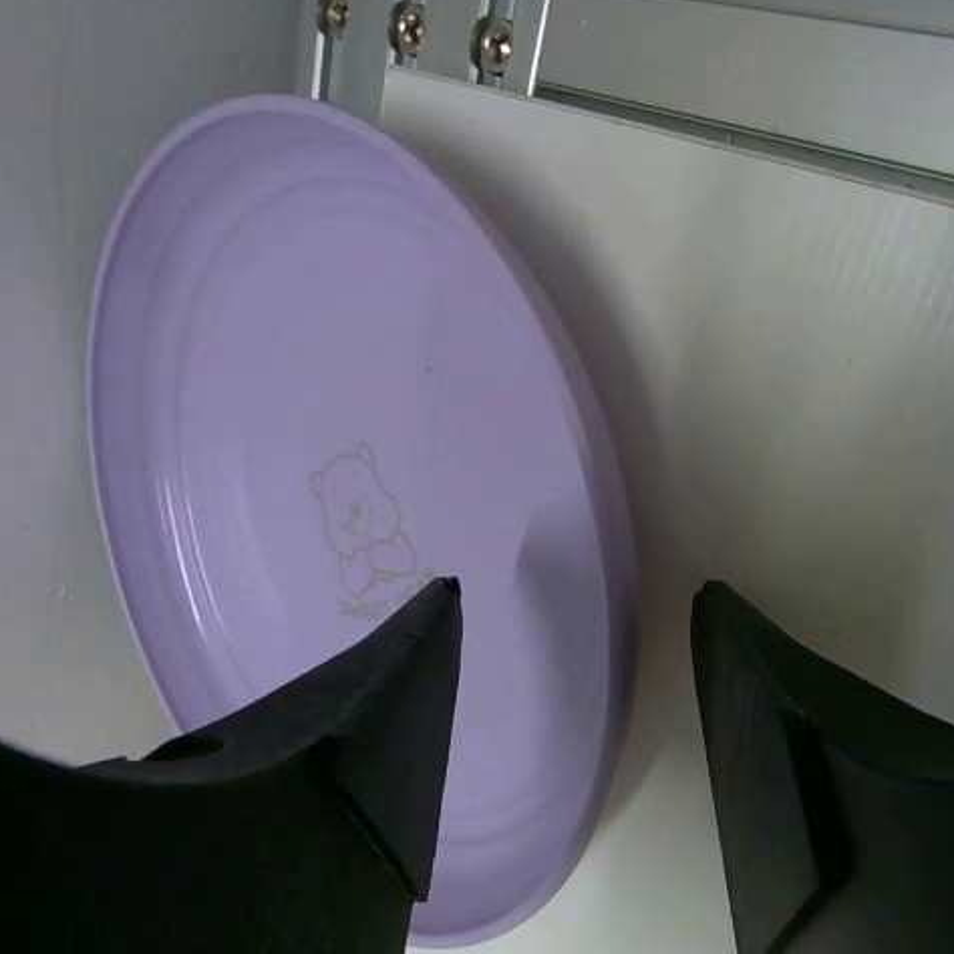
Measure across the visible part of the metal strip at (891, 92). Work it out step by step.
Physical size: about 1.8 cm
Edge pixels: (878, 159), (903, 33)
Apparent size = sqrt((903 - 878)^2 + (159 - 33)^2) = 128 px
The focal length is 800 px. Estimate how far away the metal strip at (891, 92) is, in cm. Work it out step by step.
Depth = focal length * physical size / apparent size = 800 * 1.8 / 128 = 11.2 cm
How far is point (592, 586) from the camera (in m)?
0.156
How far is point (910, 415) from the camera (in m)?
0.122
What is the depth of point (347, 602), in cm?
21.1
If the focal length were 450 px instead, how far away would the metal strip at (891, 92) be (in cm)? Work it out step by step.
Depth = focal length * physical size / apparent size = 450 * 1.8 / 128 = 6.3 cm
